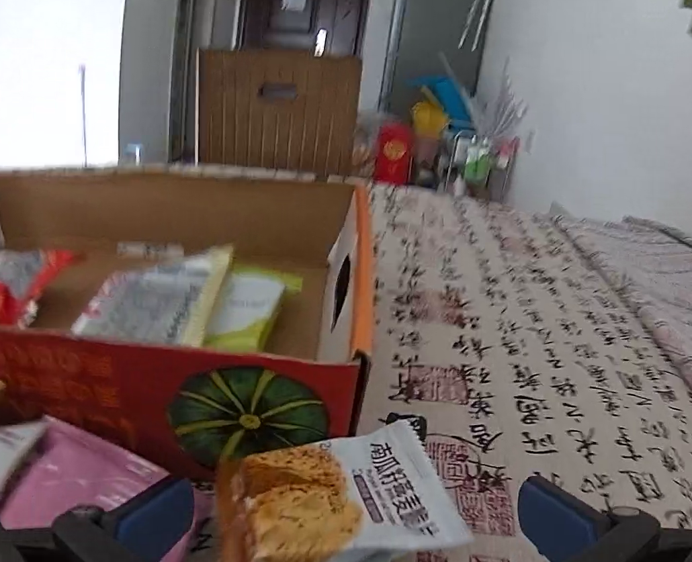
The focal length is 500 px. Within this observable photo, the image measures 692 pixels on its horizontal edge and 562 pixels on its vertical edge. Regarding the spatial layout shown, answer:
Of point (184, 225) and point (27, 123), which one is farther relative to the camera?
point (27, 123)

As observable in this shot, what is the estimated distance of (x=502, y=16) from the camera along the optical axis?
7.676ft

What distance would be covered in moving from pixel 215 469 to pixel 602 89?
1.41 m

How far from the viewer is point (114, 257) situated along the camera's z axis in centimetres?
37.1

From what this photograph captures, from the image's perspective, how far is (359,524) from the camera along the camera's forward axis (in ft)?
0.36

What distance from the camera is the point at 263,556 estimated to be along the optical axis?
3.98 inches

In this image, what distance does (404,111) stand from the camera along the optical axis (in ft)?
9.51

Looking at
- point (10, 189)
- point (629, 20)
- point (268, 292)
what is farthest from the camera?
point (629, 20)

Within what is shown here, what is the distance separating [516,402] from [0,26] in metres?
3.39

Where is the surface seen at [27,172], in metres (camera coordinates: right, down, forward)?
(-0.267, -0.103, 0.356)

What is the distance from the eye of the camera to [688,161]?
79.2 centimetres

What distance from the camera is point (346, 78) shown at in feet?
3.81

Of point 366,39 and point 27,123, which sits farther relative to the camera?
point 366,39

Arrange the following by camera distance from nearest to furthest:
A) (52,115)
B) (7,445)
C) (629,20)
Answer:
(7,445) < (629,20) < (52,115)

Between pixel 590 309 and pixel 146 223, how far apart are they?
0.37 metres

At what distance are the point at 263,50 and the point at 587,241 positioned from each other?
0.91 meters

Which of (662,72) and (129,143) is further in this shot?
(129,143)

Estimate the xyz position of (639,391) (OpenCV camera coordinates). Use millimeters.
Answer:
(197, 68, 288)

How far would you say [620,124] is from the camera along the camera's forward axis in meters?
1.09

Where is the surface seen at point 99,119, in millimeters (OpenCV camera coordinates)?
(-1403, -980, 2533)

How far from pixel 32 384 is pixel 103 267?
0.21 metres

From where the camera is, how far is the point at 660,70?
2.921 feet

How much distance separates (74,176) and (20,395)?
0.24m
